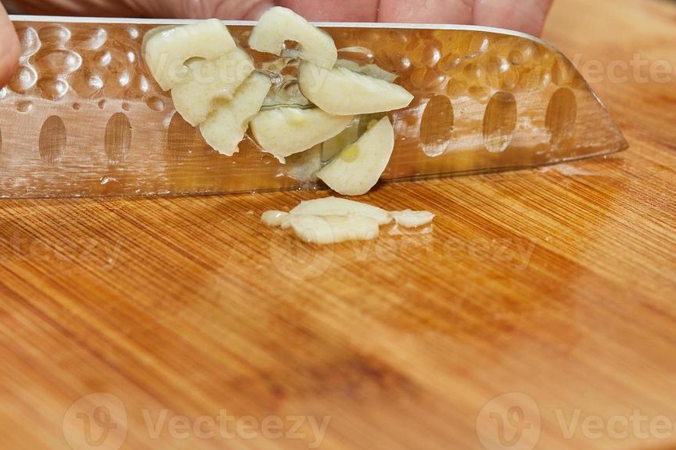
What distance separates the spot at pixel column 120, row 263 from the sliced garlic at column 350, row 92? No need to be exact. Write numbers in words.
Six centimetres.

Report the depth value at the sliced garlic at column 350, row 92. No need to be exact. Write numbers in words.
Thirty-four centimetres.

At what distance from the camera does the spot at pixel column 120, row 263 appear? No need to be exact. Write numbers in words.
Thirty-two centimetres.

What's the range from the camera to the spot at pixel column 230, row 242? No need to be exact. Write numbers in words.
Thirty-two centimetres.

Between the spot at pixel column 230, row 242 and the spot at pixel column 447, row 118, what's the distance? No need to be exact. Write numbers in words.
Five centimetres.

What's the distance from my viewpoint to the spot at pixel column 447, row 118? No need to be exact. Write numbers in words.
Thirty-five centimetres.

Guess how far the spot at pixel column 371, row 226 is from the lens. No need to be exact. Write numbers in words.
Thirty-three centimetres.

